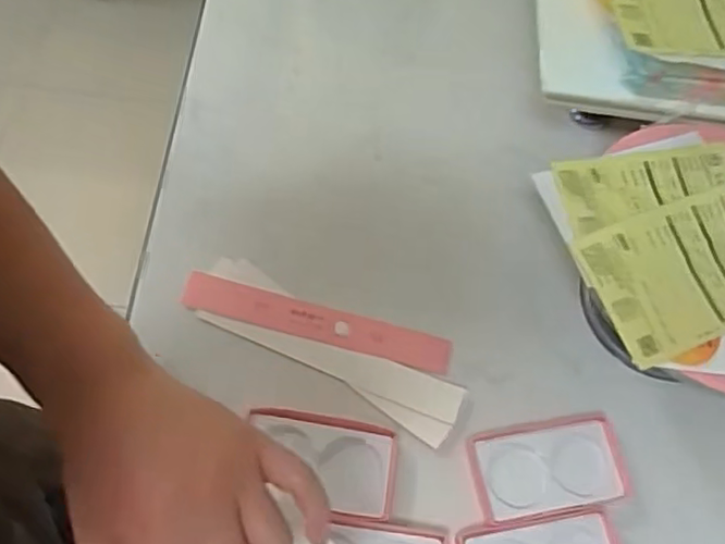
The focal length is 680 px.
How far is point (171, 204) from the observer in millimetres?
734

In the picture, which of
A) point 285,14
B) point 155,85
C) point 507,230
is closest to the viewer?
point 507,230

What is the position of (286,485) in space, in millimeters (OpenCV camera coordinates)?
(-37, 104, 329)

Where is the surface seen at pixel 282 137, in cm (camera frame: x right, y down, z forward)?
(-9.6, -16.1, 81.1)

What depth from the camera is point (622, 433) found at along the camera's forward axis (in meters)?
0.69

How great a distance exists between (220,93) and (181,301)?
28.2 centimetres

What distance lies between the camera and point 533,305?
737 mm

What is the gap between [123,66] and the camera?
166.6 centimetres

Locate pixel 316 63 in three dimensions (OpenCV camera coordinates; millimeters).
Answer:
(-59, -264, 860)

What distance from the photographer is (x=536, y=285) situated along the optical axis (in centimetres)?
74.4

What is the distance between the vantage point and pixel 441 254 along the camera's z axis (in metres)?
0.75

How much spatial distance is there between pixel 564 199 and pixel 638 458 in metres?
0.27

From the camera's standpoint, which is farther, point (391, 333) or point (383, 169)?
point (383, 169)

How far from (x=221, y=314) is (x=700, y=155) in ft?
1.66

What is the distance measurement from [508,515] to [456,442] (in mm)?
81

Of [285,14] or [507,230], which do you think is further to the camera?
[285,14]

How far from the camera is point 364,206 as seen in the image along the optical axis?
76.8cm

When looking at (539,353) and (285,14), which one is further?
(285,14)

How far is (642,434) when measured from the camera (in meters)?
0.68

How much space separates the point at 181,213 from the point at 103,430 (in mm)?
439

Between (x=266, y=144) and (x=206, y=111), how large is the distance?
3.25 inches

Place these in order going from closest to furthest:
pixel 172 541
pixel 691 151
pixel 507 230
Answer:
pixel 172 541 → pixel 691 151 → pixel 507 230

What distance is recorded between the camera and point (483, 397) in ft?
2.29
